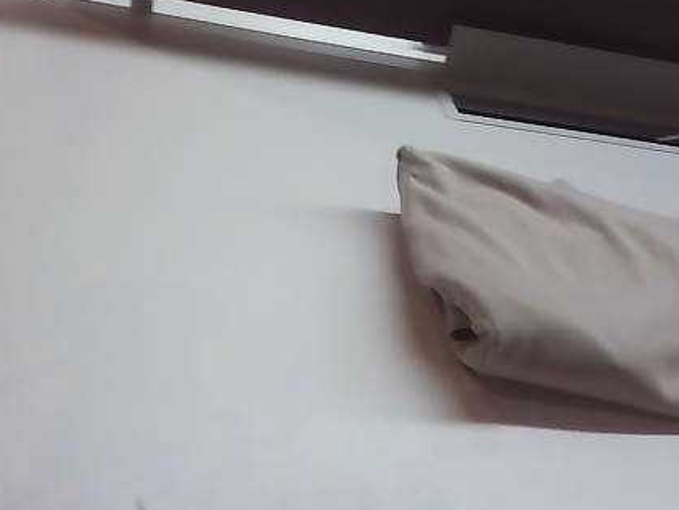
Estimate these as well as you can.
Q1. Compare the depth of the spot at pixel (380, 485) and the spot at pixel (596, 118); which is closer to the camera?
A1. spot at pixel (380, 485)

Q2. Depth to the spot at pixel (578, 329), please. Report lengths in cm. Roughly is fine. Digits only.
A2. 37

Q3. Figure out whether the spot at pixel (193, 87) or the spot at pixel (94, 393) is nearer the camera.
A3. spot at pixel (94, 393)

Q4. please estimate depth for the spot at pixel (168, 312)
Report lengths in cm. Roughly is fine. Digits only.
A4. 38

